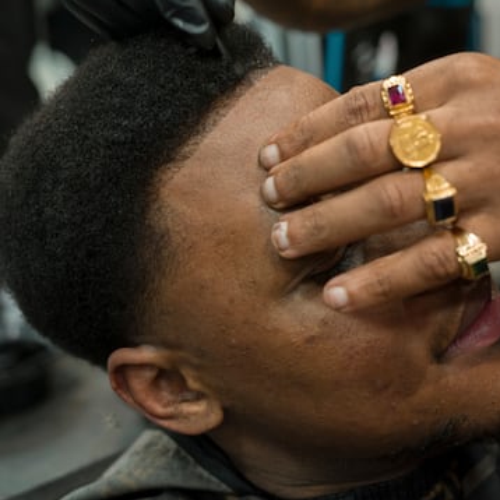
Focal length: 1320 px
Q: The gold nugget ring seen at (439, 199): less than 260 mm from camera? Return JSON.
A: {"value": false}
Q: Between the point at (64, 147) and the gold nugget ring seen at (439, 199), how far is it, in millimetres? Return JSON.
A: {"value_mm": 177}
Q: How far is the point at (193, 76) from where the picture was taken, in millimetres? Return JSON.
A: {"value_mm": 602}
